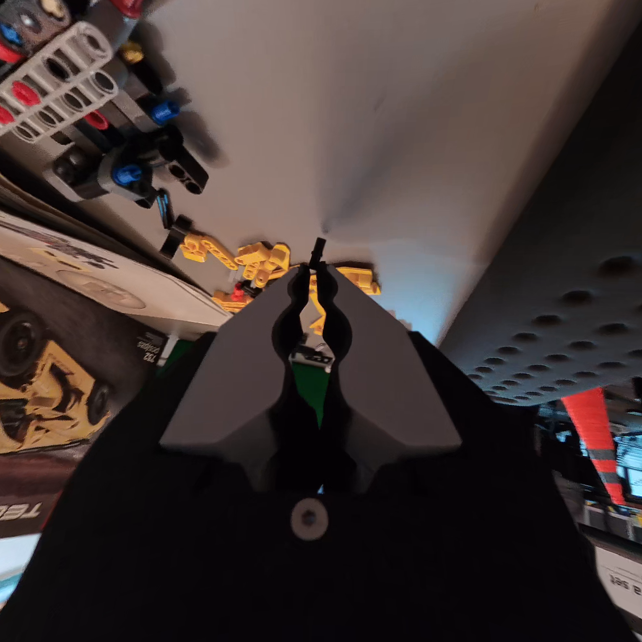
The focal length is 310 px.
Which one's nearer, the point at 133,316 or the point at 116,264?
a) the point at 133,316
b) the point at 116,264
Answer: b) the point at 116,264
Estimate the distance from the camera to the point at 139,70.
a) 0.09 metres
b) 0.04 metres
Answer: a) 0.09 metres
The point at 392,306 — depth?
a) 0.21 metres
b) 0.11 metres
c) 0.40 metres
Answer: a) 0.21 metres
In this picture, how far from the camera is the point at 294,193?
a) 0.13 metres
b) 0.04 metres
c) 0.07 metres
d) 0.02 metres
Answer: a) 0.13 metres
Find out if the point at 119,449 is farther than 0.089 metres from the camera
a) No
b) Yes
Answer: a) No
Measure how far the point at 570,169 and the point at 392,306 are from each other.
a) 0.13 metres
b) 0.08 metres
Answer: a) 0.13 metres
Please give distance of the point at 139,70 from the point at 119,449.
a) 0.10 metres
b) 0.05 metres
Answer: a) 0.10 metres
